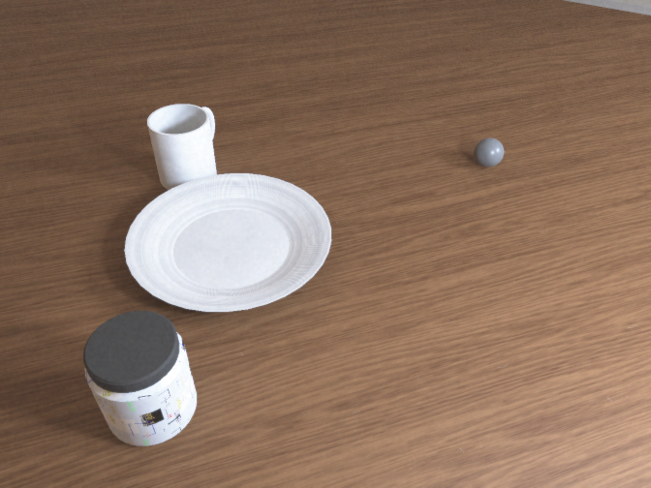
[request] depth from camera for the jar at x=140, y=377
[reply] Approx. 43 centimeters
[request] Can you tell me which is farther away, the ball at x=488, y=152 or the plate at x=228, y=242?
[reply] The ball
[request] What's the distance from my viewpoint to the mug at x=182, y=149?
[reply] Approx. 71 centimeters
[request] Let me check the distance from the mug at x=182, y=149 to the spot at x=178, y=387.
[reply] Approx. 35 centimeters
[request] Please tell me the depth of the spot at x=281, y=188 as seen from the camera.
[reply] Approx. 74 centimeters
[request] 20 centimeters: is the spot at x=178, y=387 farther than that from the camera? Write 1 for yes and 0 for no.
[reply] 1
